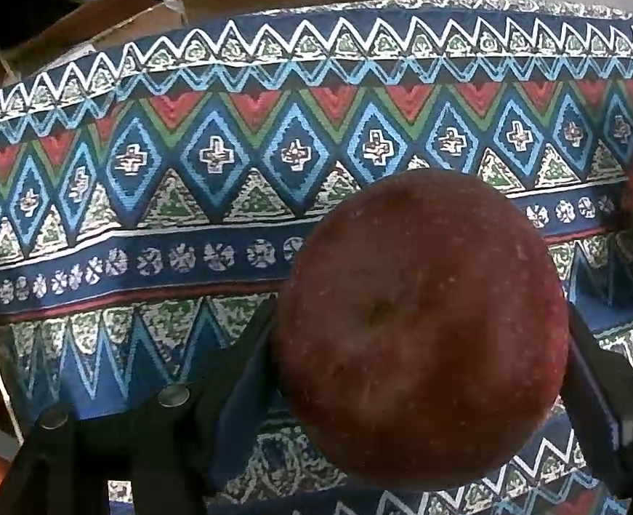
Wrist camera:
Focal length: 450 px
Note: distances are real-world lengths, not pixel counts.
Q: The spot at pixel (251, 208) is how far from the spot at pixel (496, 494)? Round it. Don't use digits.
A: sixteen centimetres
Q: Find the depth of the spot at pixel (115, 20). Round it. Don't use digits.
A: fifty-one centimetres
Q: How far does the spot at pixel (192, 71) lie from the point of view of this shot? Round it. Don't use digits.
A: eighteen centimetres
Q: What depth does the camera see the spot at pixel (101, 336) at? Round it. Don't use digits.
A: sixteen centimetres
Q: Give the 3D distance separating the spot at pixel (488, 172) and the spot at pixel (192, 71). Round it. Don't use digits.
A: fourteen centimetres
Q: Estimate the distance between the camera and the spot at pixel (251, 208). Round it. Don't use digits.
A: eighteen centimetres
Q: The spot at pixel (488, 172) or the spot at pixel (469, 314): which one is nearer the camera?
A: the spot at pixel (469, 314)
